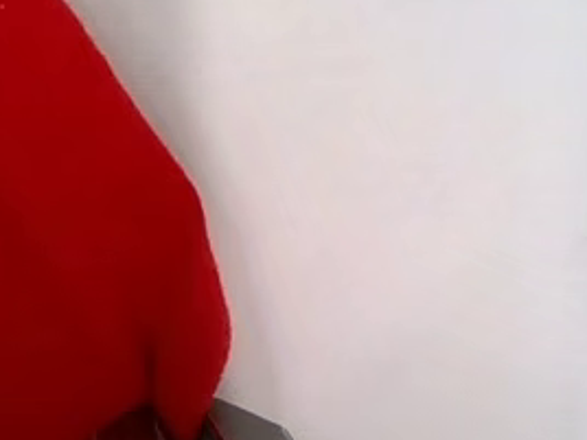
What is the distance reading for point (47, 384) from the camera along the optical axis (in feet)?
0.291

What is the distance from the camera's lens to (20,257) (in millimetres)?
89

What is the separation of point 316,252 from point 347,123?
0.60 inches

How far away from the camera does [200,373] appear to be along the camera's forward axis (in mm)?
82

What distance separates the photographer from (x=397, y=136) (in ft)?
0.340

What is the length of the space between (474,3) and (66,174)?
0.051 metres

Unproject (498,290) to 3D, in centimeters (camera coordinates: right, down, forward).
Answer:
(2.3, 0.8, 10.3)

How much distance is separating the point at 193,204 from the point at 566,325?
4.5cm

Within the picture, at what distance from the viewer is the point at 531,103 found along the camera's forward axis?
106mm

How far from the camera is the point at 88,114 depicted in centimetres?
9.4

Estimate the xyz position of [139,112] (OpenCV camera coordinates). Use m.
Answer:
(-0.017, -0.012, 0.097)

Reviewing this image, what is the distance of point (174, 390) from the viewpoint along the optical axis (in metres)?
0.081

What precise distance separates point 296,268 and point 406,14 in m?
0.032

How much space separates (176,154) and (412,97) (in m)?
0.028

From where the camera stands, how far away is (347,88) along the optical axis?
0.103m

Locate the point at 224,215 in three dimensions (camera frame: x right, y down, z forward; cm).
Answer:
(-0.8, 0.0, 10.0)

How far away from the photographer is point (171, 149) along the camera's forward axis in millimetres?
99

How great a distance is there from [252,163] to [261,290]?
0.048 ft
